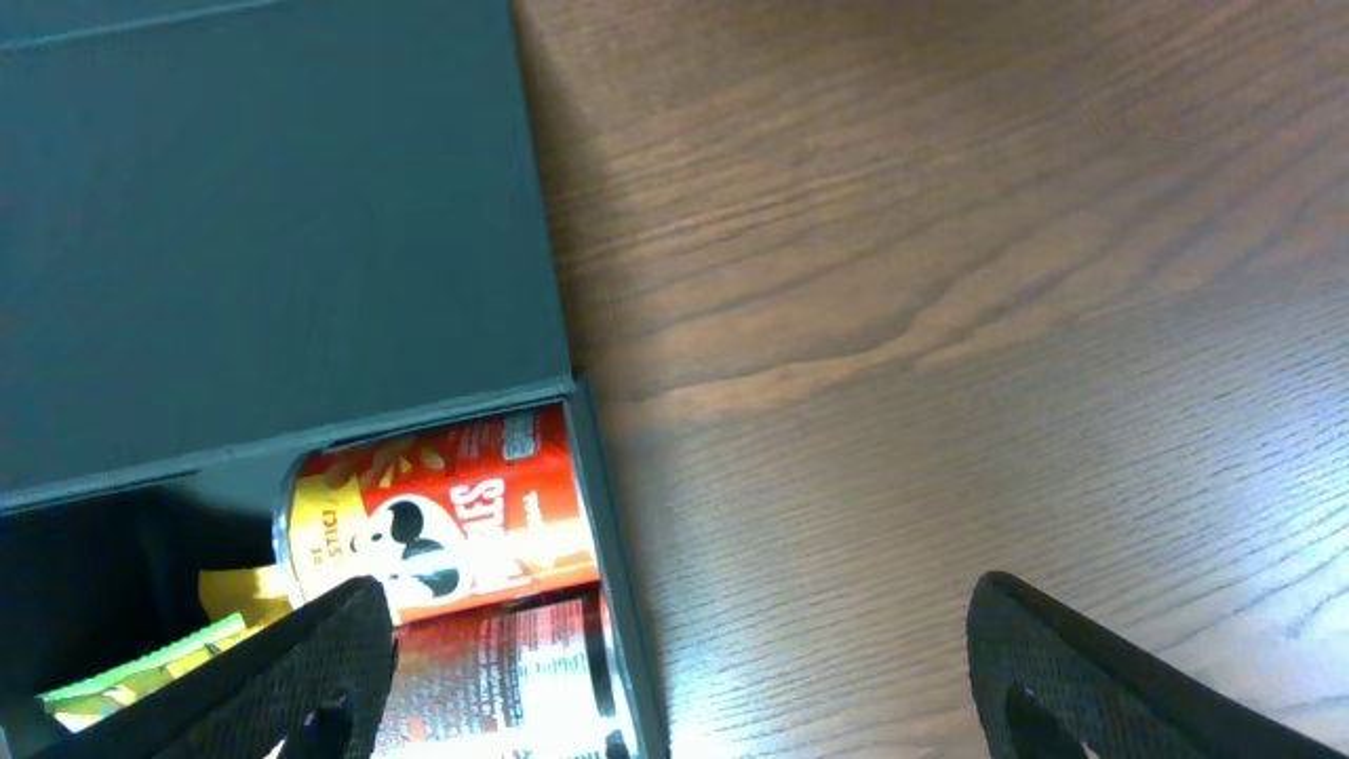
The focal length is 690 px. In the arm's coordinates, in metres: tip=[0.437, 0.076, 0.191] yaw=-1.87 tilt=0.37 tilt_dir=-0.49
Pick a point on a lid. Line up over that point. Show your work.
Lid: at (279, 281)
Spot straight below the gripper: (637, 428)
Error right in the image: about -0.118 m
Error up in the image: about 0.057 m
Image right, in the arm's axes = (cos(yaw), sin(yaw)) = (cos(-1.87), sin(-1.87)) = (-0.295, -0.956)
Image up, in the arm's axes = (-sin(yaw), cos(yaw)) = (0.956, -0.295)
Move = error right * image right + error up * image up = -0.118 * (-0.295, -0.956) + 0.057 * (0.956, -0.295) = (0.089, 0.096) m
New position = tip + move = (0.437, 0.076) + (0.089, 0.096) = (0.526, 0.172) m
Distance to move = sqrt(0.089^2 + 0.096^2) = 0.131 m
Already lined up (within 0.02 m)? 0.131 >= 0.02, so no
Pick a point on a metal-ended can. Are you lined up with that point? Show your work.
Metal-ended can: at (433, 509)
Spot straight below the gripper: (637, 428)
Error right in the image: about -0.067 m
Error up in the image: about -0.017 m
Image right, in the arm's axes = (cos(yaw), sin(yaw)) = (cos(-1.87), sin(-1.87)) = (-0.295, -0.956)
Image up, in the arm's axes = (-sin(yaw), cos(yaw)) = (0.956, -0.295)
Move = error right * image right + error up * image up = -0.067 * (-0.295, -0.956) + (-0.017) * (0.956, -0.295) = (0.004, 0.069) m
New position = tip + move = (0.437, 0.076) + (0.004, 0.069) = (0.441, 0.145) m
Distance to move = sqrt(0.004^2 + 0.069^2) = 0.069 m
Lined up (within 0.02 m)? 0.069 >= 0.02, so no
